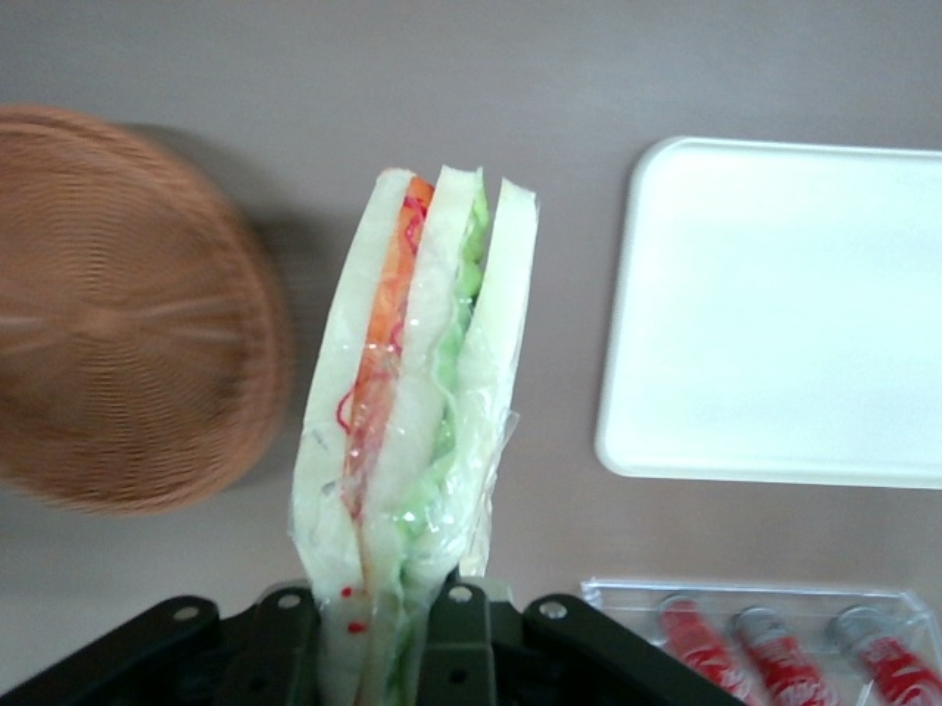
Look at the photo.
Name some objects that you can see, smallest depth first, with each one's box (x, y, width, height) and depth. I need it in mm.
1. white tray: [596, 138, 346, 350]; 435 mm
2. brown wicker basket: [0, 106, 291, 407]; 435 mm
3. red soda bottle: [733, 607, 109, 99]; 464 mm
4. red soda bottle: [658, 596, 107, 110]; 500 mm
5. red soda bottle: [829, 606, 113, 100]; 514 mm
6. clear plastic tray: [581, 578, 361, 128]; 533 mm

